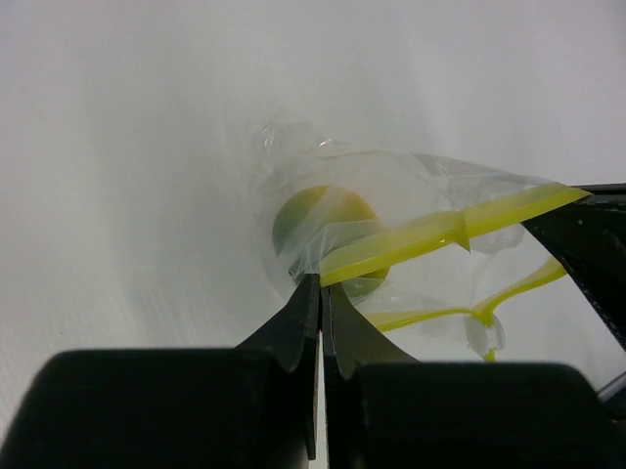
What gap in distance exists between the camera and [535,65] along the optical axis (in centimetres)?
38.3

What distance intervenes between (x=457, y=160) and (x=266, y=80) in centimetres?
17.3

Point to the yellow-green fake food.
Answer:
(318, 220)

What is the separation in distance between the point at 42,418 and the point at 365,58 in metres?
0.321

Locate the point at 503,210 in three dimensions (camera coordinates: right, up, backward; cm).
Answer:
(7.0, 0.9, -14.4)

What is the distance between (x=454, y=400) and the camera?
0.031m

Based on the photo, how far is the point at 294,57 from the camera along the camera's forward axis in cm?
28.1

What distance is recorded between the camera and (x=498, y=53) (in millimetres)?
363

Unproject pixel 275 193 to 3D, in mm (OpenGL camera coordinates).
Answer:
(-30, 29, -267)

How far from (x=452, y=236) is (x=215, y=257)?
0.163 m

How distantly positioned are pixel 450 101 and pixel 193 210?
24.0 centimetres

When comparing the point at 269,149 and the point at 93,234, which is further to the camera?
the point at 269,149

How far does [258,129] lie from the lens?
267mm

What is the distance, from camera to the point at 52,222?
0.216 metres

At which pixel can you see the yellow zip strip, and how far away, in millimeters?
(440, 230), 134 millimeters

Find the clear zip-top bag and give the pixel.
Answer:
[411,209]

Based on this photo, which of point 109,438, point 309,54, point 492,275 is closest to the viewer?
point 109,438

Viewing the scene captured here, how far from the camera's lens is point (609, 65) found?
1.417ft

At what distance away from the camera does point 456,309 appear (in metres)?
0.321

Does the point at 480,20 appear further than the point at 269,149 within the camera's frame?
Yes
